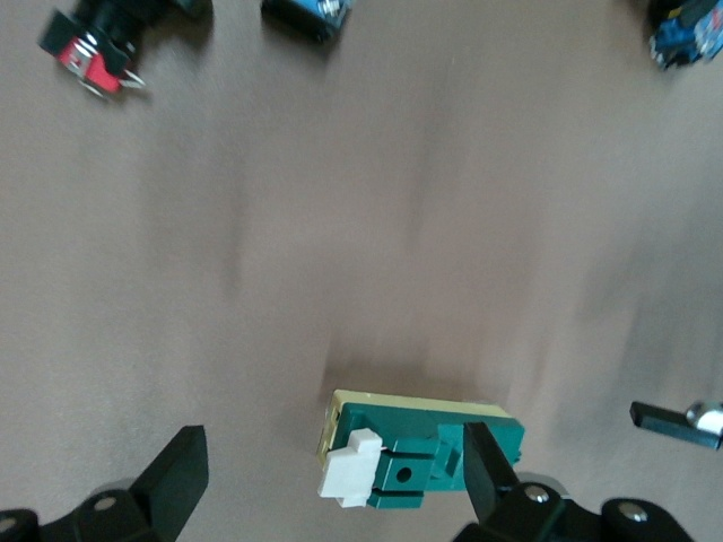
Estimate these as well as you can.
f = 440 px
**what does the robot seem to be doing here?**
it seems to be picking up or sorting small electrical-looking parts from a flat surface.

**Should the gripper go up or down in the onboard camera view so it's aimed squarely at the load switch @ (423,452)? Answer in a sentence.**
In image space, the end effector points at the load switch @ (423,452) after moving down.

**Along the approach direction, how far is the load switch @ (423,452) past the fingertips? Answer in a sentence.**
In the gripper's forward direction, the gap from the tips to the load switch @ (423,452) measures 0.059m.

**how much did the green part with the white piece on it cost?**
can't tell from the photo

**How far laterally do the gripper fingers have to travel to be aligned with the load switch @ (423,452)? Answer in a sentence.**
To line the gripper up with the load switch @ (423,452), it needs to move 0.042m right.

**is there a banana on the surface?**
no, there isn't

